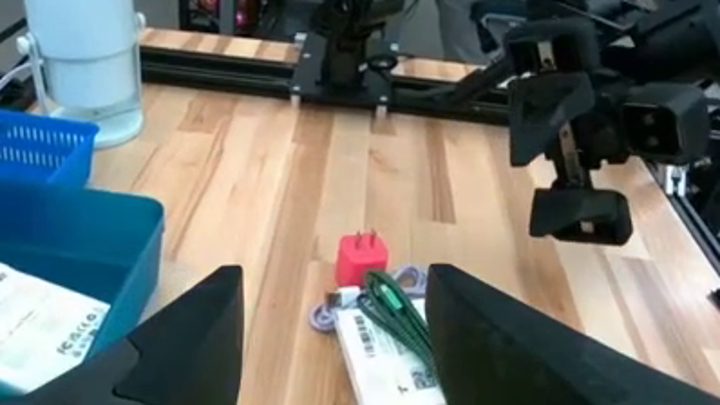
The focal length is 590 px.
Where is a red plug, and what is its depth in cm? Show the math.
Position in the image: (362, 254)
Endpoints: (337, 261), (388, 256)
Apparent size = sqrt((388 - 337)^2 + (261 - 256)^2) = 51 px
Actual size: about 3.9 cm
Distance = focal length * actual size / apparent size = 590 * 3.9 / 51 = 45.1 cm
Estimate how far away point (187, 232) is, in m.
0.53
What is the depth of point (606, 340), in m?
0.45
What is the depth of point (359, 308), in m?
0.40
